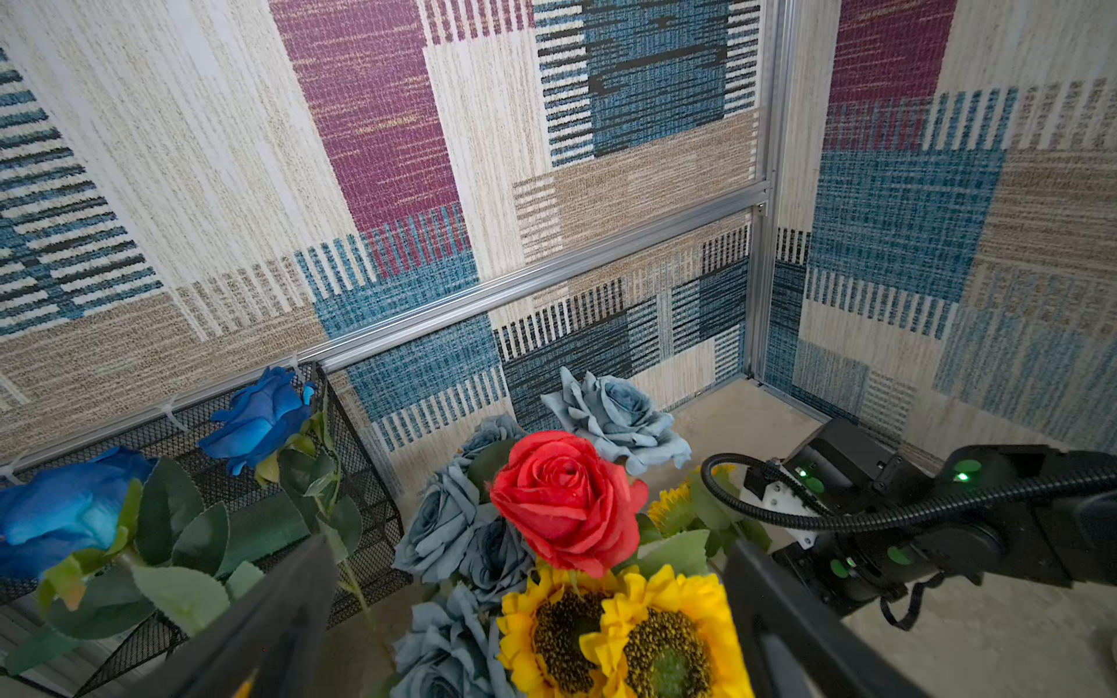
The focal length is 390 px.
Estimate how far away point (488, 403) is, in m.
0.66
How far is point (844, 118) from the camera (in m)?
0.59
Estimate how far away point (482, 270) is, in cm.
56.9
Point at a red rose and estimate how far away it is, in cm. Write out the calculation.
Position in the image: (564, 495)
Opposite edges: (509, 458), (634, 551)
Size in the image = √((634 − 509)² + (551 − 458)²) = 156 px
Real size ≈ 7.8 cm
Depth = focal length × real size / size in the image = 390 × 7.8 / 156 = 19.5 cm
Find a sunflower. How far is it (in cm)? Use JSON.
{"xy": [665, 648], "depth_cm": 19.4}
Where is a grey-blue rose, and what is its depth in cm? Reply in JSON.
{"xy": [603, 408], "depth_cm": 24.3}
